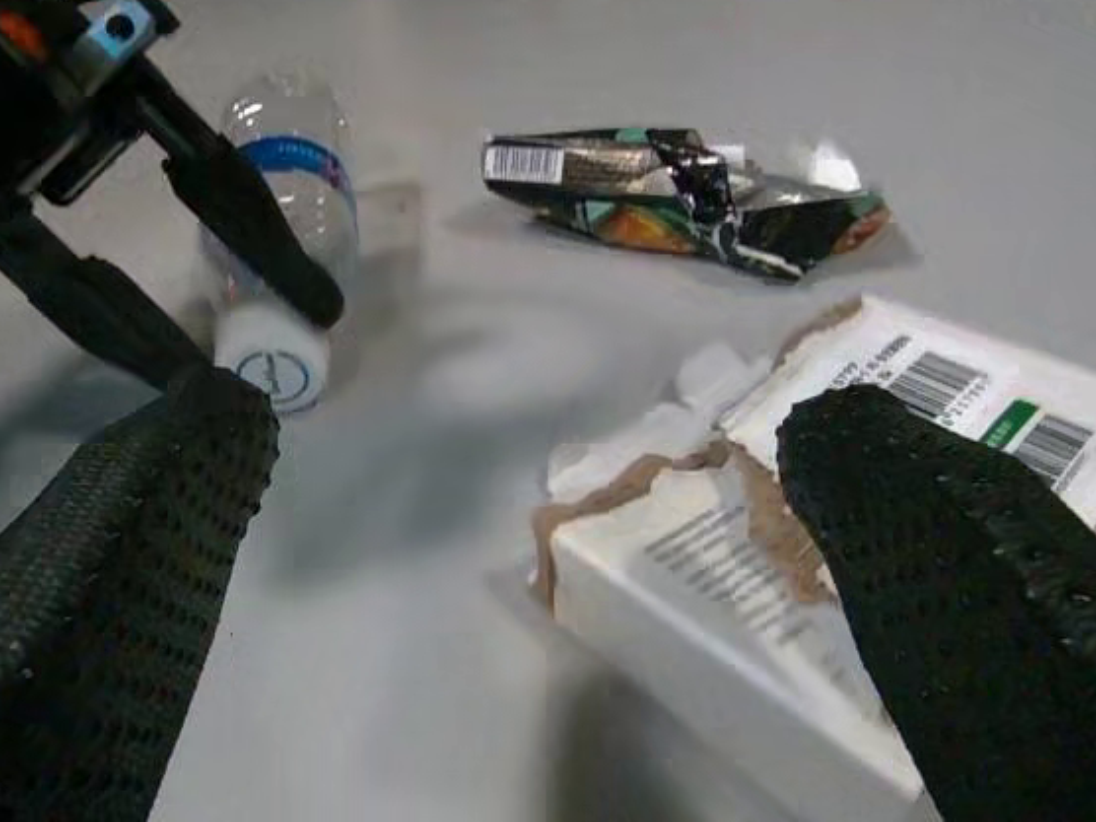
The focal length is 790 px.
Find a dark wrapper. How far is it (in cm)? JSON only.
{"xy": [643, 190], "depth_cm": 26.2}
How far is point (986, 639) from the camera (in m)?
0.066
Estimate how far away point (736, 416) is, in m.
0.169
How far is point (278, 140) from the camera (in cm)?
26.8
